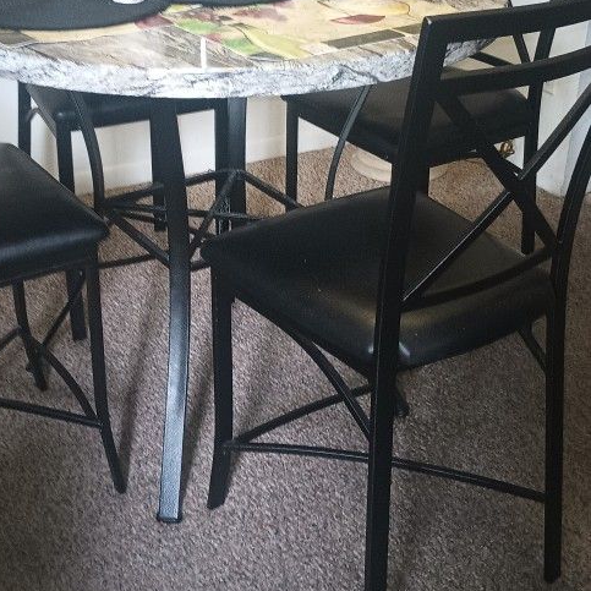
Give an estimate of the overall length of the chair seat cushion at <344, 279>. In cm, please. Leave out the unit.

52

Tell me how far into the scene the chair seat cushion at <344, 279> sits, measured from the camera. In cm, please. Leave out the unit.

213

